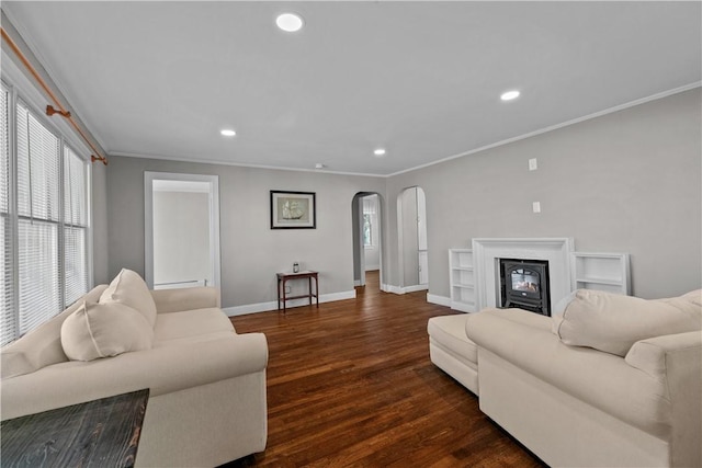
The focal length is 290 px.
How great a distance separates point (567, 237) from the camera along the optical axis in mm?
3213

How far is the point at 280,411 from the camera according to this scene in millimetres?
2033

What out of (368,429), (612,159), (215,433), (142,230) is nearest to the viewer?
(215,433)

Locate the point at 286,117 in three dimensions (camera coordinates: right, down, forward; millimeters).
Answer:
(-633, -1146, 2861)

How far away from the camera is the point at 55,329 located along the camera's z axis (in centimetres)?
138

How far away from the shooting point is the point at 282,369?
2668mm

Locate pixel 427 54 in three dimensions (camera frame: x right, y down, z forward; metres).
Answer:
(0.49, -1.17, 1.88)

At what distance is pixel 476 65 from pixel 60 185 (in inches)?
126

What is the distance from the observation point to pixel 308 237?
5.22 metres

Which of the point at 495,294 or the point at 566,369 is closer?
the point at 566,369

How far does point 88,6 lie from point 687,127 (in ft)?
13.9

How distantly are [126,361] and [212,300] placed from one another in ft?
6.28

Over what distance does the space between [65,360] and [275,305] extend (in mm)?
3604

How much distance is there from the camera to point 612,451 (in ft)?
3.83

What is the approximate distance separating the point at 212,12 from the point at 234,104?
3.65 ft

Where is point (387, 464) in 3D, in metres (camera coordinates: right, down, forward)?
(0.20, 1.23, 1.55)

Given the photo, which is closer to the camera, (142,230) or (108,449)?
(108,449)

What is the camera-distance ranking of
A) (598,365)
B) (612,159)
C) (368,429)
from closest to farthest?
1. (598,365)
2. (368,429)
3. (612,159)

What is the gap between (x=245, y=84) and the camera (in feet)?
7.29

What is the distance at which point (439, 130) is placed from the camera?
338 centimetres

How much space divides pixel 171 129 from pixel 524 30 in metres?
3.26

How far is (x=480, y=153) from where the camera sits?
163 inches
